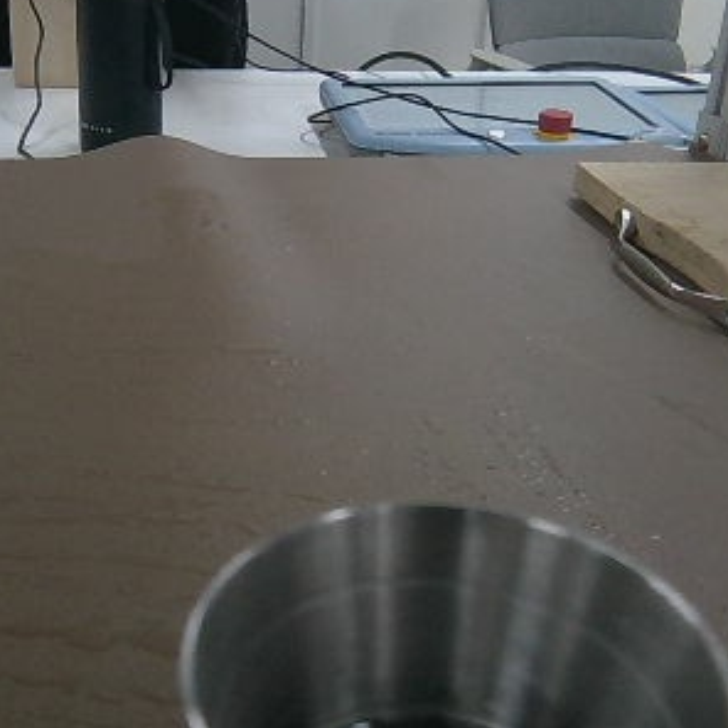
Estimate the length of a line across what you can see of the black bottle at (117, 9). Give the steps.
Real span ≈ 6.8 cm
Endpoints: (76, 10), (160, 8)
Span in pixels = √((160 − 76)² + (10 − 8)²) = 84 px
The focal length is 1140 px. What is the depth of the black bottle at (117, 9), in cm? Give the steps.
Distance = focal length × real span ÷ span in pixels = 1140 × 6.8 ÷ 84 = 92.3 cm
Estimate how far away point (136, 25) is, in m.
0.926
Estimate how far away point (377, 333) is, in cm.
43.3
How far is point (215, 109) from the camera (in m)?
1.147
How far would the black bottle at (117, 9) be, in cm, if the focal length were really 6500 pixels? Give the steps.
Distance = focal length × real span ÷ span in pixels = 6500 × 6.8 ÷ 84 = 526.2 cm
